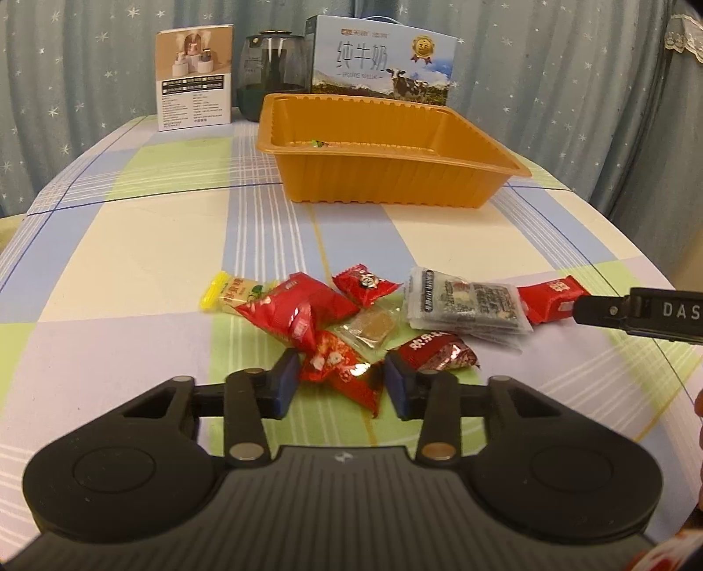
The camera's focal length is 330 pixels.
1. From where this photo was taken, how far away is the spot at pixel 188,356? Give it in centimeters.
16.7 centimeters
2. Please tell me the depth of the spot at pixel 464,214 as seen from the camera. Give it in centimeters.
32.8 centimeters
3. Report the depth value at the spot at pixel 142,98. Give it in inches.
23.2 inches
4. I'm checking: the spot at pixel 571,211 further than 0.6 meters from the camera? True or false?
false
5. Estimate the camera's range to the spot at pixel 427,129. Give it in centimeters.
43.2 centimeters
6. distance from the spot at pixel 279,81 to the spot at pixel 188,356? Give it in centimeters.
49.3 centimeters
